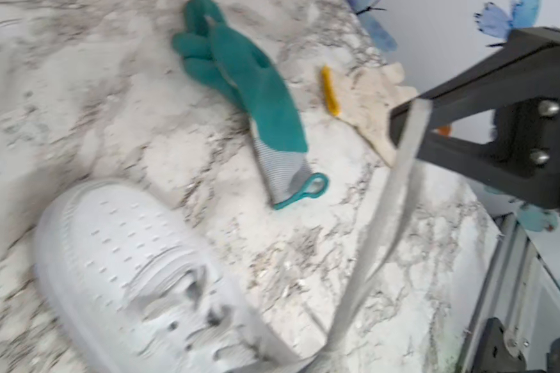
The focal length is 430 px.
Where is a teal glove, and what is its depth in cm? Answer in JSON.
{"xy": [244, 82], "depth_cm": 38.3}
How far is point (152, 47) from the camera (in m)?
0.381
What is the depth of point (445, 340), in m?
0.470
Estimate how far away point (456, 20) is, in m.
0.614
